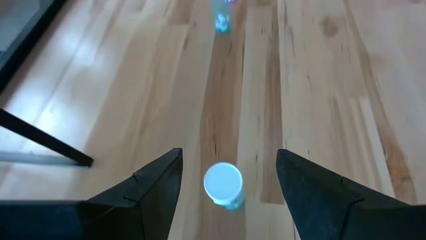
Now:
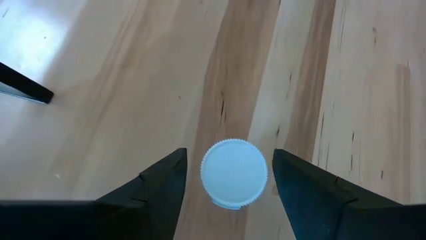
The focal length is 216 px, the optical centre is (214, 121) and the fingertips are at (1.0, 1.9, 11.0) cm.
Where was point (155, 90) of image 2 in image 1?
[166, 144]
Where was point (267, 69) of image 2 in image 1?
[242, 116]
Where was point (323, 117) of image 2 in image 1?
[285, 143]
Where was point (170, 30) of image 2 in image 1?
[170, 101]
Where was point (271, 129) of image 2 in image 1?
[251, 156]
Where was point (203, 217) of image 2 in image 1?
[214, 224]
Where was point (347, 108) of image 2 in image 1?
[301, 134]
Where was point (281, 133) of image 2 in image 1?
[259, 158]
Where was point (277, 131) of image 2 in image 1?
[256, 157]
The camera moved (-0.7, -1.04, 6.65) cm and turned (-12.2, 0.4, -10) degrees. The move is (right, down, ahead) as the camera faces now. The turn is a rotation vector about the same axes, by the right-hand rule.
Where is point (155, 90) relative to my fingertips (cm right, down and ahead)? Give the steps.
In image 1: (166, 144)
Lens distortion: small
Without the rotation = (166, 144) rotated by (12.2, -0.4, 10) degrees = (165, 89)
Shift in x = 165 - 155 = 10 px
Pixels from centre = 165 - 214 = -49 px
Depth = (focal length · move right - pixels from centre · move ahead) / shift = (216 · (-0.7) - (-49) · 6.65) / 10 = (-151.2 - (-325.85)) / 10 = 174.65 / 10 = 17.5 cm
Right of the camera = (x - centre x) · depth / focal length = (155 - 214) · 17.5 / 216 = -4.8 cm
Down from the camera = (y - centre y) · depth / focal length = (90 - 121) · 17.5 / 216 = -2.5 cm
Offset = (right, down, depth) - fingertips = (-4.8, -2.5, 17.5) - (1.0, 1.9, 11.0) = (-5.8, -4.4, 6.5) cm
Between the fingers? no
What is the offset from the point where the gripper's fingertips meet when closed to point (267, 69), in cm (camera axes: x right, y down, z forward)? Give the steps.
In image 1: (242, 116)
Lens distortion: small
Without the rotation = (242, 116) rotated by (12.2, -0.4, 10) degrees = (246, 74)
Shift in x = 246 - 267 = -21 px
Pixels from centre = 246 - 214 = 32 px
Depth = (focal length · move right - pixels from centre · move ahead) / shift = (216 · (-0.7) - 32 · 6.65) / (-21) = (-151.2 - 212.8) / (-21) = -364 / (-21) = 17.3 cm
Right of the camera = (x - centre x) · depth / focal length = (267 - 214) · 17.3 / 216 = 4.2 cm
Down from the camera = (y - centre y) · depth / focal length = (69 - 121) · 17.3 / 216 = -4.2 cm
Offset = (right, down, depth) - fingertips = (4.2, -4.2, 17.3) - (1.0, 1.9, 11.0) = (3.2, -6.1, 6.3) cm
Between the fingers? no
